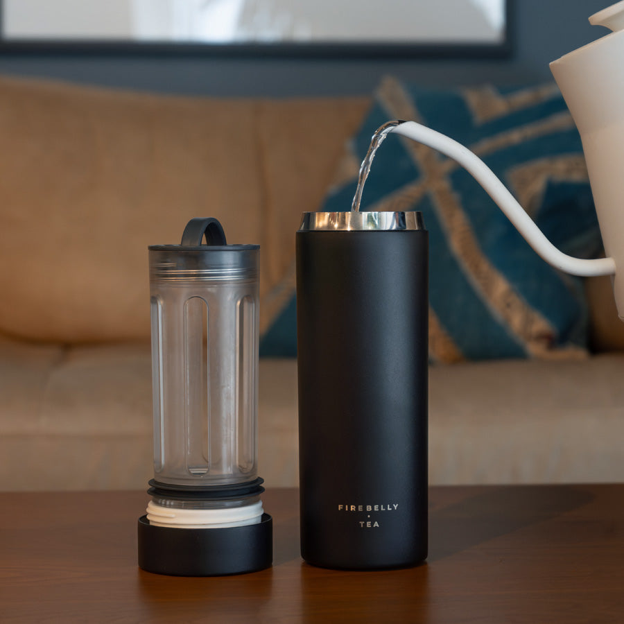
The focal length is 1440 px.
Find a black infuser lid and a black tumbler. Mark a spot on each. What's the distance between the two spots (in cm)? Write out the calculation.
Black infuser lid: pixel (203, 256), depth ~ 79.3 cm
Black tumbler: pixel (362, 389), depth ~ 78.2 cm
Gap in the image plane ~ 11.4 cm
Depth gap = 79.3 - 78.2 = 1.1 cm
Straight-line distance = sqrt(gap in the image plane**2 + depth gap**2) = sqrt(11.4**2 + 1.1**2) = 11.5 cm
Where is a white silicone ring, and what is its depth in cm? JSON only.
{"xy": [204, 516], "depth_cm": 79.5}
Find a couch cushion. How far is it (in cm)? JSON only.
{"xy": [473, 226], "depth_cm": 169.3}
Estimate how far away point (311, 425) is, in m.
0.793
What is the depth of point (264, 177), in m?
1.909
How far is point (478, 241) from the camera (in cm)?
168.1
